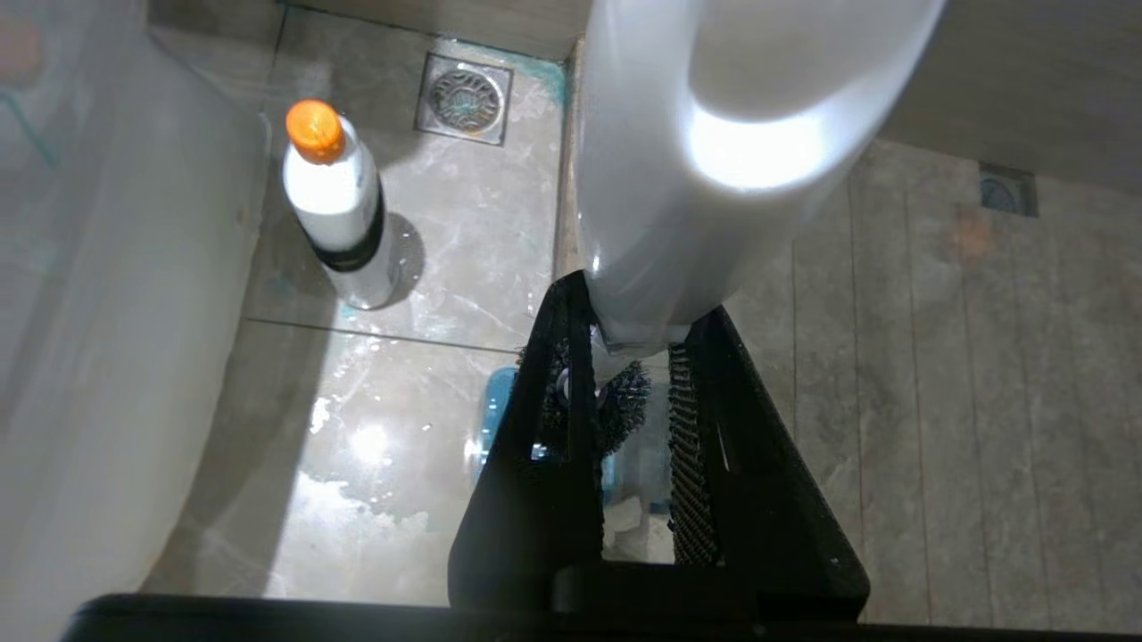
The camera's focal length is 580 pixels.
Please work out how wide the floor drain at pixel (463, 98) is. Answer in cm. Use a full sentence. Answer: The floor drain at pixel (463, 98) measures 10.1 cm across.
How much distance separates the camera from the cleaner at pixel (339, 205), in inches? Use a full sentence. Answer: Looking through the camera, the cleaner at pixel (339, 205) is about 15.1 in away.
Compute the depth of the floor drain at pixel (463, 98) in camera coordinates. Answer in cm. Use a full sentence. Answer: The floor drain at pixel (463, 98) sits 67.4 cm from the camera.
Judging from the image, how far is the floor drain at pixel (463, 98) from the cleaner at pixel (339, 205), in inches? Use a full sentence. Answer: From the floor drain at pixel (463, 98) to the cleaner at pixel (339, 205) it is 13.6 in.
